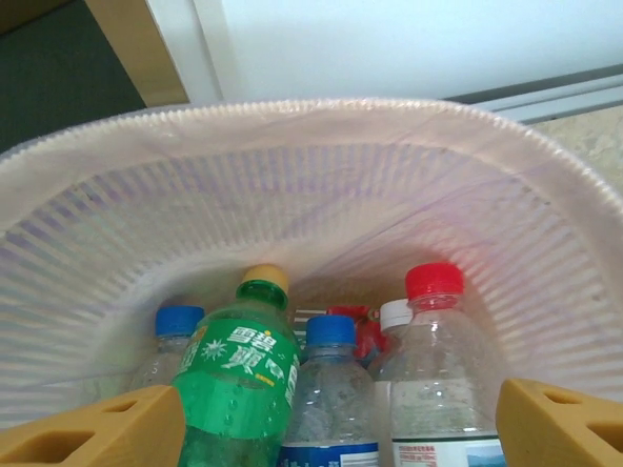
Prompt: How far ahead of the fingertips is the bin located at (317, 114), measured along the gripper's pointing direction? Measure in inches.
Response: 3.2 in

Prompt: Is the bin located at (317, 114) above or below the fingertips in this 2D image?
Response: above

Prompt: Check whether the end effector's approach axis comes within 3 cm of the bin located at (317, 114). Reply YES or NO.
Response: NO

